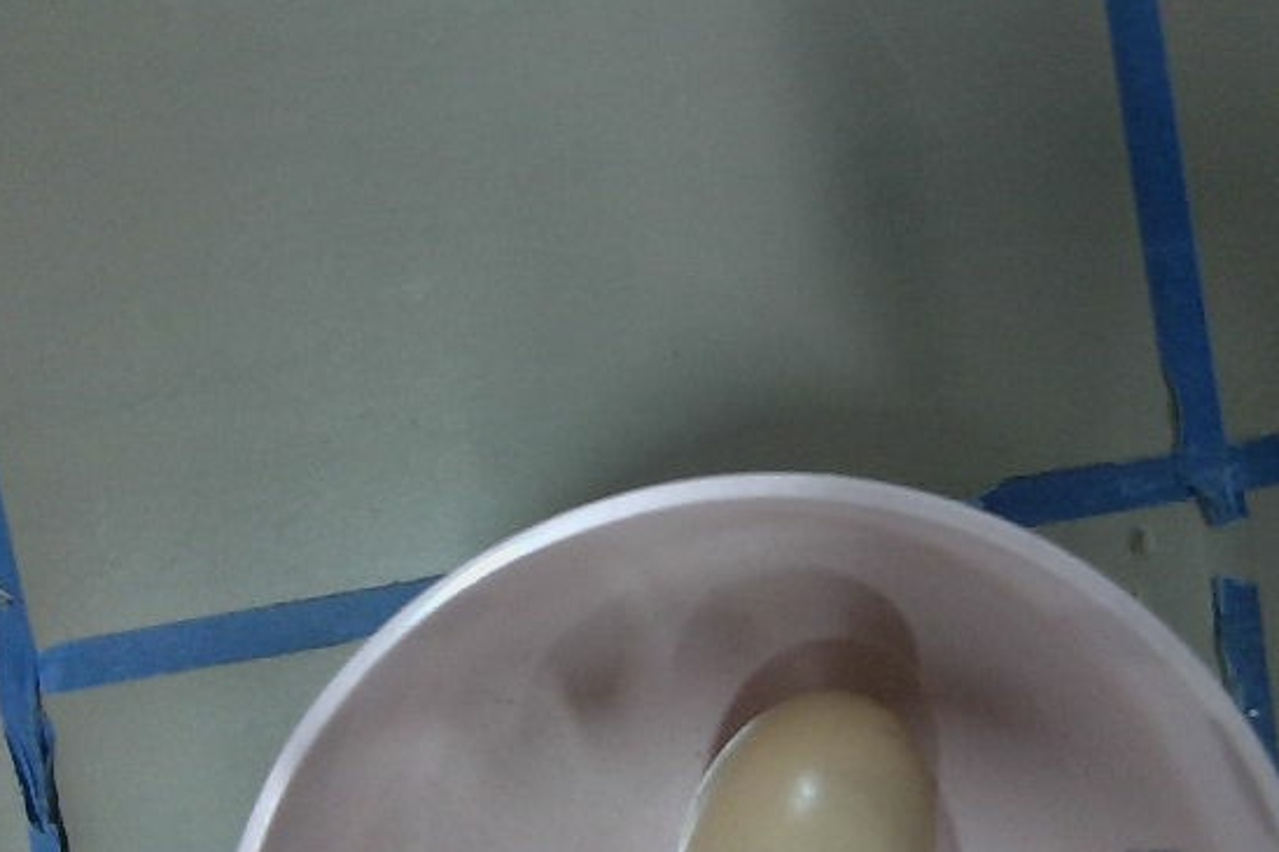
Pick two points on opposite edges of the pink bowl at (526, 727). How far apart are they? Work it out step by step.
True size ≈ 13.2 cm
Opposite edges: (276, 766), (1270, 766)
Size in the image = 1270 - 276 = 994 px
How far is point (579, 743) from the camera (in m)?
0.203
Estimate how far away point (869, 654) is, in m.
0.200
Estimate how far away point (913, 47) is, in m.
0.205
